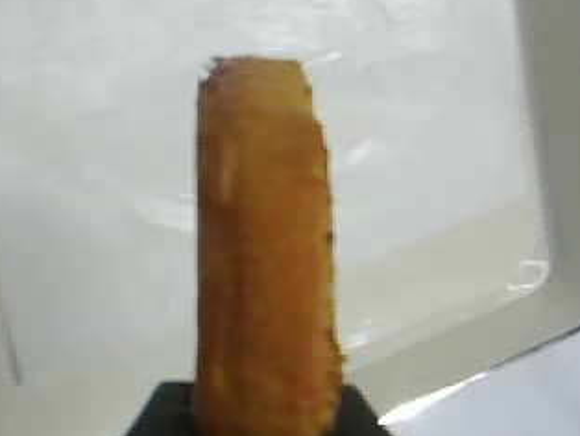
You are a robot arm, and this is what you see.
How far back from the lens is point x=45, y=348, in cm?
27.0 centimeters
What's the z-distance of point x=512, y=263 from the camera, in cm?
35.3 centimeters
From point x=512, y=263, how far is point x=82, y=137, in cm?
17.5 centimeters
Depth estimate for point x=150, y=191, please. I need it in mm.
281 millimeters
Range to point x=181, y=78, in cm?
28.2 centimeters
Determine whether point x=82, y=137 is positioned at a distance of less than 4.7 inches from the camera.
No
